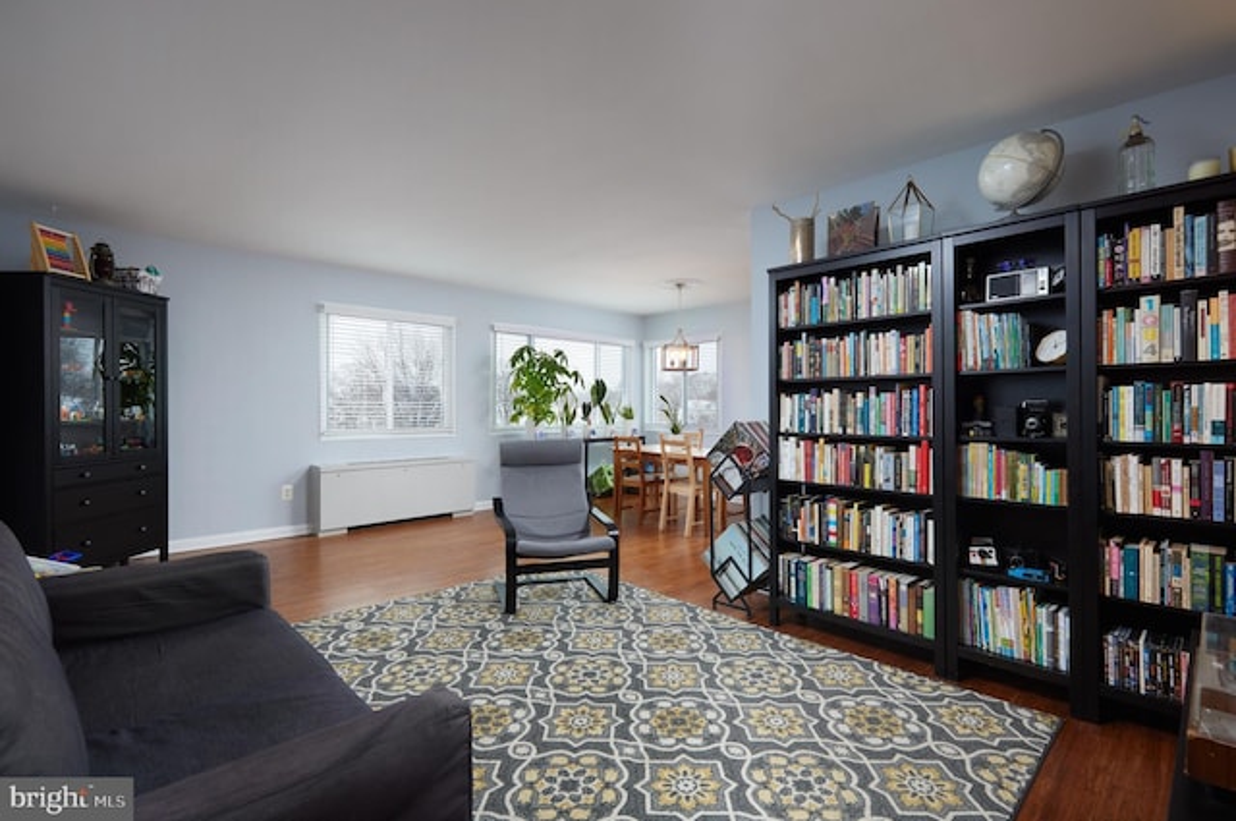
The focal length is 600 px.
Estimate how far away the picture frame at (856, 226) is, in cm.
310.7
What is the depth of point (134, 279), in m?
4.14
